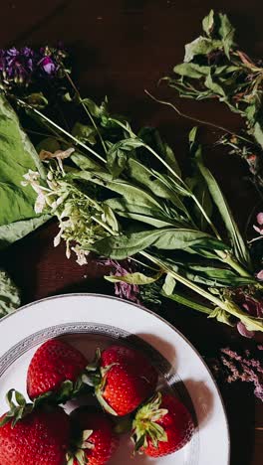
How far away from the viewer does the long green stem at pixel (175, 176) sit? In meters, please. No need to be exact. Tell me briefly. Roughly 0.54 m.
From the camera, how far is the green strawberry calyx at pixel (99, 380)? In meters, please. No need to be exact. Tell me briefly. Roughly 0.53 m.
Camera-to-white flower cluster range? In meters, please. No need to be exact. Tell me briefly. 0.51 m from the camera.
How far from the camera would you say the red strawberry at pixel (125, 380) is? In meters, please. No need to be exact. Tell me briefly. About 0.52 m from the camera.
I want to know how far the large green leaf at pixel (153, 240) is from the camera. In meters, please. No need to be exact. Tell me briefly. Roughly 0.52 m.
